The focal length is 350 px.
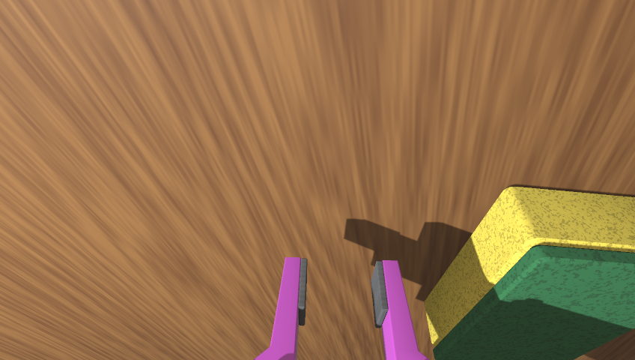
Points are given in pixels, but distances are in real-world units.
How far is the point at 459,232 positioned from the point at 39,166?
0.167 m

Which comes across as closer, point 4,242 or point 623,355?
point 4,242

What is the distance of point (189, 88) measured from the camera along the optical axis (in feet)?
0.338

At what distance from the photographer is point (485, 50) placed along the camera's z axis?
9.2 cm

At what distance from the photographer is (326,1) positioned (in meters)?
0.084

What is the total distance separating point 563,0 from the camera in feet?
0.270

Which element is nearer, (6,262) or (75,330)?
(6,262)

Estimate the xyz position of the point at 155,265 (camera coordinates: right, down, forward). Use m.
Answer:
(-0.083, 0.044, 0.179)

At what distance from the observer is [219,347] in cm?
26.4

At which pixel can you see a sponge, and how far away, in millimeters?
(538,279), 113 millimeters

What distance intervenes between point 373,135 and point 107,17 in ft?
0.263

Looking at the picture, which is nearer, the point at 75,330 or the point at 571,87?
the point at 571,87

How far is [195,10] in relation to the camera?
0.285 ft

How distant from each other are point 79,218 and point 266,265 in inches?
3.36

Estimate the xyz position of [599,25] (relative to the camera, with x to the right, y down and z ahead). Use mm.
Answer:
(70, -38, 86)

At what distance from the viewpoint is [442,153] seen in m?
0.118

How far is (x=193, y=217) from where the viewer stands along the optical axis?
0.148m

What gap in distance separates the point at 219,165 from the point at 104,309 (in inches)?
6.38
